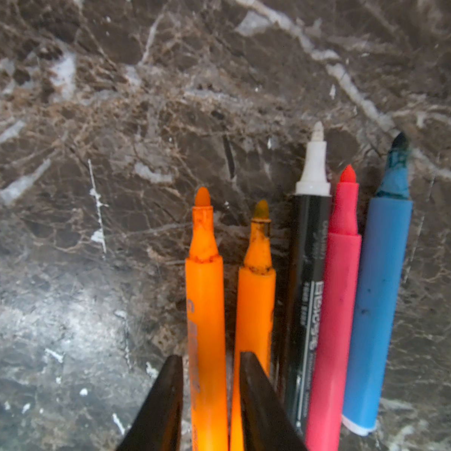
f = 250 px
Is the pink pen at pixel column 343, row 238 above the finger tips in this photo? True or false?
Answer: True
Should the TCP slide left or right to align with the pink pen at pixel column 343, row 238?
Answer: right
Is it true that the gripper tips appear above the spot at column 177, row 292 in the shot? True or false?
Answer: False
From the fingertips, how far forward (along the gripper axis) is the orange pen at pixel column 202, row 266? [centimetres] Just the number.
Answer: 1.5
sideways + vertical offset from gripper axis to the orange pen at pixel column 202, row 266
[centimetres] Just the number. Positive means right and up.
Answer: (-0.4, 3.2)
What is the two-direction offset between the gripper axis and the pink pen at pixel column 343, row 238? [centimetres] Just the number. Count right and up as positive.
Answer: (5.2, 3.9)
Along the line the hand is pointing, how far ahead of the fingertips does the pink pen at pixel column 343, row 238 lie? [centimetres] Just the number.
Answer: 2.5
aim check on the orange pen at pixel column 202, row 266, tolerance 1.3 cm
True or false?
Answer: False
